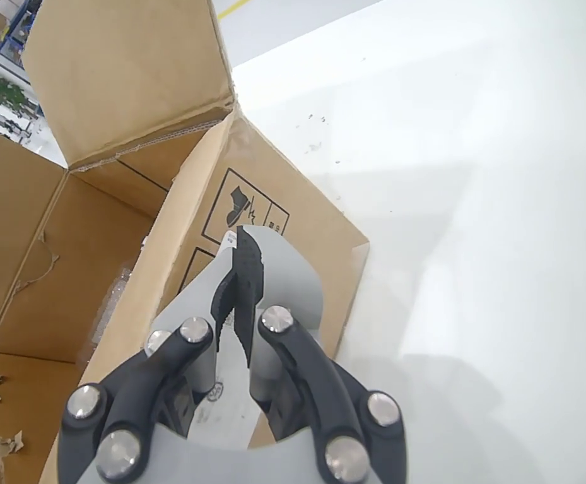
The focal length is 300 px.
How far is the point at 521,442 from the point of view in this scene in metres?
0.160

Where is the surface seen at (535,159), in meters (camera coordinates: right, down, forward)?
(0.154, -0.052, 0.209)

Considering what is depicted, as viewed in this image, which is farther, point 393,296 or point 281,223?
point 393,296

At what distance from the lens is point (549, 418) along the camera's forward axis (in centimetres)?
15.8

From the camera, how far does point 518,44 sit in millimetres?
242

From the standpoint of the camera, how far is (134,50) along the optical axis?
0.153 m

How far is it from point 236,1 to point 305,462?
9.744 ft

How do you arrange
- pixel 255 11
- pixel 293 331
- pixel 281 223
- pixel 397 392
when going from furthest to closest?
pixel 255 11, pixel 397 392, pixel 281 223, pixel 293 331

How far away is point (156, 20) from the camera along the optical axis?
0.136 metres

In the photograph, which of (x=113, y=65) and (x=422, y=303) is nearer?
(x=113, y=65)

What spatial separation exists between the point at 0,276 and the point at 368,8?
1.661ft

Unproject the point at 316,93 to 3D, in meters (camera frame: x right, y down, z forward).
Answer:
(0.027, -0.171, 0.355)

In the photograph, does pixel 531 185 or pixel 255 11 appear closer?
pixel 531 185

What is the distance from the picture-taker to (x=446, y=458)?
174 millimetres

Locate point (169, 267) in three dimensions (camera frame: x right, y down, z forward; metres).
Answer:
(-0.050, 0.010, 0.118)

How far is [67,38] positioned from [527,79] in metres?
0.325

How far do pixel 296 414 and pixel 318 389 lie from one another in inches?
0.49

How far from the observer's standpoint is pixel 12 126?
16.732 feet

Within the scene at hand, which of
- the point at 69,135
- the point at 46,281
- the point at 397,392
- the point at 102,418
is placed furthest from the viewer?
the point at 46,281

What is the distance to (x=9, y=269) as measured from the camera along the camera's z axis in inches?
10.79

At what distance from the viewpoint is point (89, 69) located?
18.3 cm

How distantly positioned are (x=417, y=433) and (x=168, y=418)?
0.173 meters

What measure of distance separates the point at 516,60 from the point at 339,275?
8.22 inches
